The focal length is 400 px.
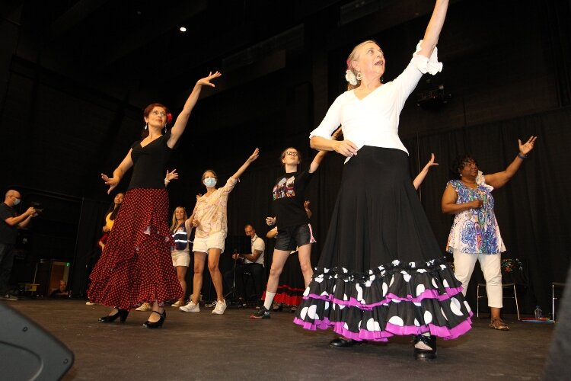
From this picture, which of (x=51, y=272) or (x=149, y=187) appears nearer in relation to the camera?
(x=149, y=187)

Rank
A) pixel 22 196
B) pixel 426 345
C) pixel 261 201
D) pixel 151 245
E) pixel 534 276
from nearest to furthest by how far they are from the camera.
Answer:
pixel 426 345 → pixel 151 245 → pixel 534 276 → pixel 22 196 → pixel 261 201

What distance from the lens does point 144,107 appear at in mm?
11070

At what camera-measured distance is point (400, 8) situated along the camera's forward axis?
7.48m

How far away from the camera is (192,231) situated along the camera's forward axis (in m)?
8.54

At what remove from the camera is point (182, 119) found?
297 centimetres

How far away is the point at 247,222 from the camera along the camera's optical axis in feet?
33.7

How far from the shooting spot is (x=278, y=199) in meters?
4.30

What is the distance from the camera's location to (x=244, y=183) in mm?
10531

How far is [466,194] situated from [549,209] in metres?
3.29

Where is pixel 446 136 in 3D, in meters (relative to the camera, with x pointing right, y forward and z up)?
(2.90, 7.18, 0.98)

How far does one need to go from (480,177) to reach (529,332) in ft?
4.69

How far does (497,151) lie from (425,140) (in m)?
1.25

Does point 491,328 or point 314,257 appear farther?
point 314,257

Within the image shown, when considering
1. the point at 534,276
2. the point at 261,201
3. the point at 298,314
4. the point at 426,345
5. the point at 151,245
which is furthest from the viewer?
the point at 261,201

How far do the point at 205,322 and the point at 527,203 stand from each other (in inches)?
212

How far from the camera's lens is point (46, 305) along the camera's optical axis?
536 cm

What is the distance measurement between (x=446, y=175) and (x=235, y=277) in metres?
4.21

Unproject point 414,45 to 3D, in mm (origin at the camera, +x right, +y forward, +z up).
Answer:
(2522, 7789, 2834)

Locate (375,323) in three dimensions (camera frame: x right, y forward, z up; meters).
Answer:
(0.40, 1.75, -0.58)

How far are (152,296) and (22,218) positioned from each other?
4.60m

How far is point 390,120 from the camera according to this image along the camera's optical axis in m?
2.03

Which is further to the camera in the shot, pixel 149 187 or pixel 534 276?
pixel 534 276
